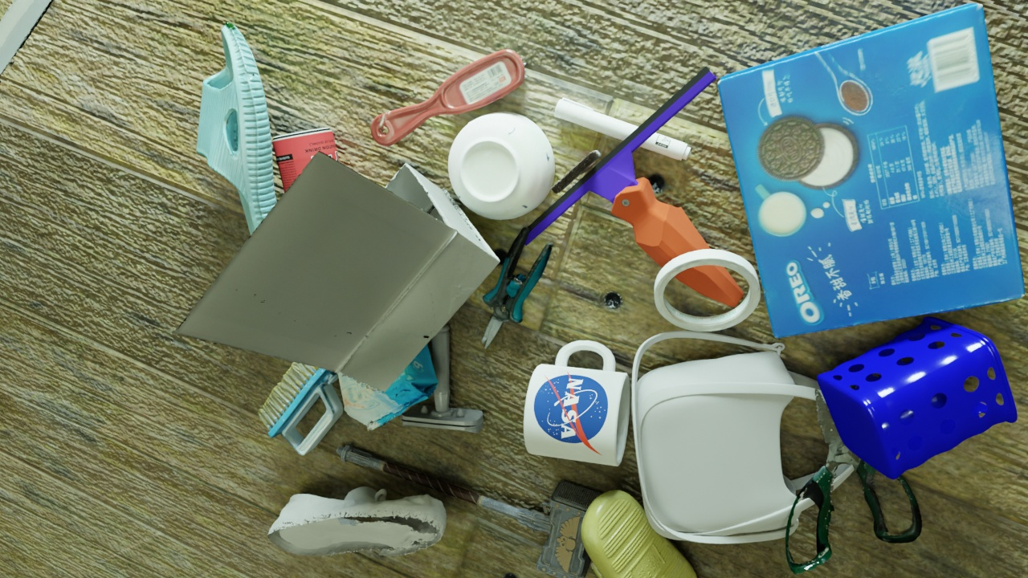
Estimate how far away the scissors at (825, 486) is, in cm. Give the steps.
Edge pixels: (817, 389), (817, 566)
True size across the line of sight ~ 16.6 cm
Size in pixels = 566 - 389 = 177 px
Focal length ~ 740 px
Depth = focal length * true size / size in pixels = 740 * 16.6 / 177 = 69.4 cm
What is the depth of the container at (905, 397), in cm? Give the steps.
Edge pixels: (837, 433), (1000, 355)
True size across the line of sight ~ 15.2 cm
Size in pixels = sqrt((1000 - 837)**2 + (433 - 355)**2) = 181 px
Depth = focal length * true size / size in pixels = 740 * 15.2 / 181 = 62.1 cm
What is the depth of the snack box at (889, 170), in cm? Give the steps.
Edge pixels: (851, 37), (904, 318)
True size across the line of sight ~ 24.1 cm
Size in pixels = sqrt((904 - 851)**2 + (318 - 37)**2) = 286 px
Depth = focal length * true size / size in pixels = 740 * 24.1 / 286 = 62.4 cm
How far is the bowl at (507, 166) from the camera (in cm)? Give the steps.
Edge pixels: (447, 164), (555, 164)
True size across the line of sight ~ 10.4 cm
Size in pixels = 555 - 447 = 108 px
Depth = focal length * true size / size in pixels = 740 * 10.4 / 108 = 71.3 cm
